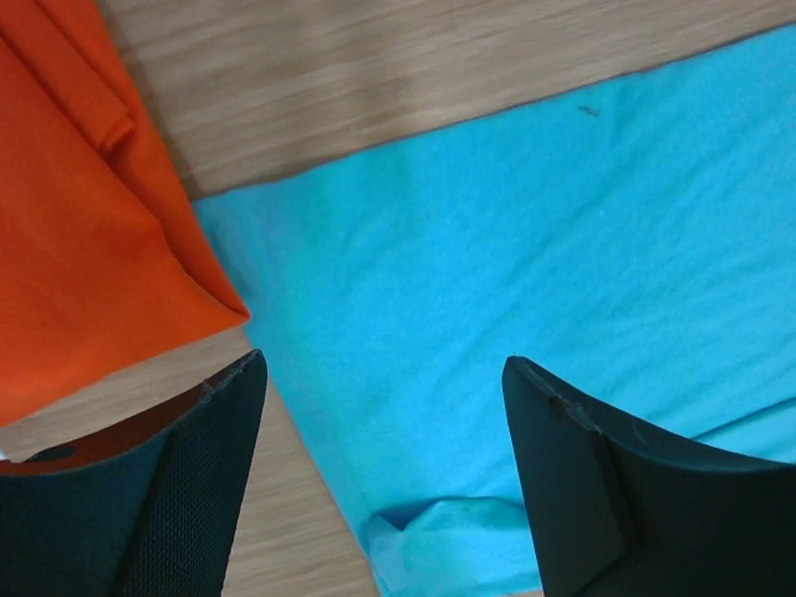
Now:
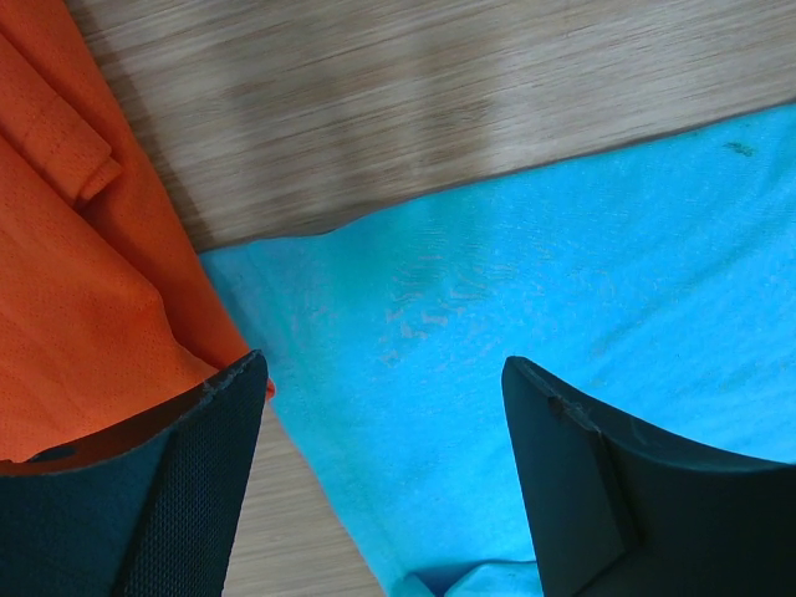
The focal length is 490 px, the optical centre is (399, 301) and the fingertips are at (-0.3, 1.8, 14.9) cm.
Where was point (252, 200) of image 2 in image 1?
[230, 158]
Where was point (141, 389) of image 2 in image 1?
[143, 298]
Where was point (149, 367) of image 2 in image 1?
[150, 278]
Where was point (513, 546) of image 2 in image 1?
[464, 481]
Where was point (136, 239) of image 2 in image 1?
[143, 181]
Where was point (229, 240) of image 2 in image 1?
[213, 190]
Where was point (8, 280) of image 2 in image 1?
[43, 211]
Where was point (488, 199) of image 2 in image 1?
[409, 153]
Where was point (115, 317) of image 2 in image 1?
[124, 239]
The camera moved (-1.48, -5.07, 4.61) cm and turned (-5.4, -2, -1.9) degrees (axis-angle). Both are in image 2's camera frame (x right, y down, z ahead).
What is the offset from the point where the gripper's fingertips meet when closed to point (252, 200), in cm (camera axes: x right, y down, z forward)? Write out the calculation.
In image 1: (230, 158)
Lens distortion: small
Corrected for the turn = (230, 158) rotated by (5.4, 2, 1.9) degrees = (249, 103)
Parallax in y = 103 - 200 = -97 px
Pixels from centre = 103 - 301 = -198 px
Depth = (focal length × move down - pixels from centre × move ahead) / parallax = (490 × (-5.07) - (-198) × 4.61) / (-97) = (-2484.3 - (-912.78)) / (-97) = -1571.52 / (-97) = 16.2 cm
Right of the camera = (x - centre x) × depth / focal length = (252 - 399) × 16.2 / 490 = -4.9 cm
Down from the camera = (y - centre y) × depth / focal length = (200 - 301) × 16.2 / 490 = -3.3 cm
From the fingertips = (right, down, depth) - fingertips = (-4.9, -3.3, 16.2) - (-0.3, 1.8, 14.9) = (-4.6, -5.1, 1.3) cm
Between the fingers? no
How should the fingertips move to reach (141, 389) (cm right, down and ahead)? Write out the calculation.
In image 1: (143, 298)
Lens distortion: small
Corrected for the turn = (143, 298) rotated by (5.4, 2, 1.9) degrees = (164, 244)
Parallax in y = 244 - 389 = -145 px
Pixels from centre = 244 - 301 = -57 px
Depth = (focal length × move down - pixels from centre × move ahead) / parallax = (490 × (-5.07) - (-57) × 4.61) / (-145) = (-2484.3 - (-262.77)) / (-145) = -2221.53 / (-145) = 15.3 cm
Right of the camera = (x - centre x) × depth / focal length = (141 - 399) × 15.3 / 490 = -8.1 cm
Down from the camera = (y - centre y) × depth / focal length = (389 - 301) × 15.3 / 490 = 2.7 cm
From the fingertips = (right, down, depth) - fingertips = (-8.1, 2.7, 15.3) - (-0.3, 1.8, 14.9) = (-7.8, 0.9, 0.4) cm
Between the fingers? no
